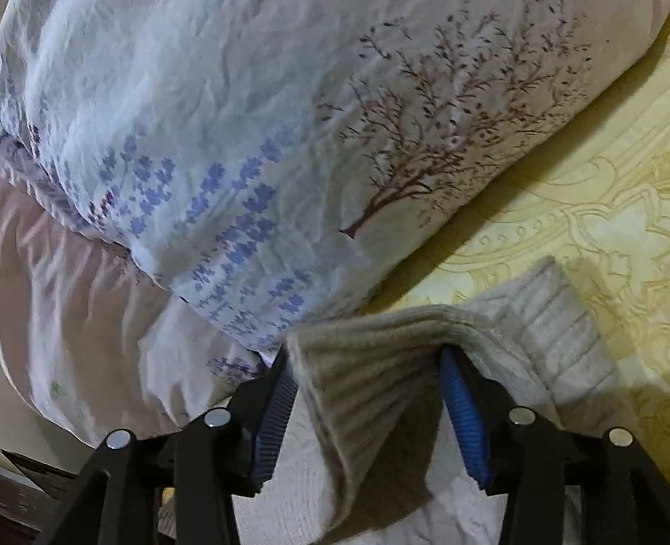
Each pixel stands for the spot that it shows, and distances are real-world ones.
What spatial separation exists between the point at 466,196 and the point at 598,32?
0.332ft

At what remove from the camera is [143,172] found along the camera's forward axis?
0.147 metres

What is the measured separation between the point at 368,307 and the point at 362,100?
0.445 feet

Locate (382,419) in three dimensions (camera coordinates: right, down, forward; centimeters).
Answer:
(1.6, 5.2, 11.4)

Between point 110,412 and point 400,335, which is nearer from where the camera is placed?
point 400,335

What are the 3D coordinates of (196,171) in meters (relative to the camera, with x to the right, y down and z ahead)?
(-0.062, -0.043, 0.140)

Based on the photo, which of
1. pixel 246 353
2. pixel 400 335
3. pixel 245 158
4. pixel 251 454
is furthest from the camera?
pixel 246 353

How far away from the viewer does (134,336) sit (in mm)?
270

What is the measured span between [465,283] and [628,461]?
0.401 ft

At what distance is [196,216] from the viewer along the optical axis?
0.156 meters

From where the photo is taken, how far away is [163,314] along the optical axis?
26.6 centimetres

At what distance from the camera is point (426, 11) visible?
0.288 feet

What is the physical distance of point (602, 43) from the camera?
0.086 m

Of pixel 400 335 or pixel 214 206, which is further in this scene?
pixel 214 206

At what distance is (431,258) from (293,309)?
82 millimetres

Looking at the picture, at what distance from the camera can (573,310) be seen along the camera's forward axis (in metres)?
0.094

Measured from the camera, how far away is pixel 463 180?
5.51 inches

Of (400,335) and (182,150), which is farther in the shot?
(182,150)

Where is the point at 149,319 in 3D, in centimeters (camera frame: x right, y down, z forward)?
(-15.9, 4.0, 26.6)

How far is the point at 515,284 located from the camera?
0.110m

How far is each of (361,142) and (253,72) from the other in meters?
0.048

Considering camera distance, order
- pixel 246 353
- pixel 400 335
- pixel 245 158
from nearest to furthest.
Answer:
pixel 400 335 → pixel 245 158 → pixel 246 353
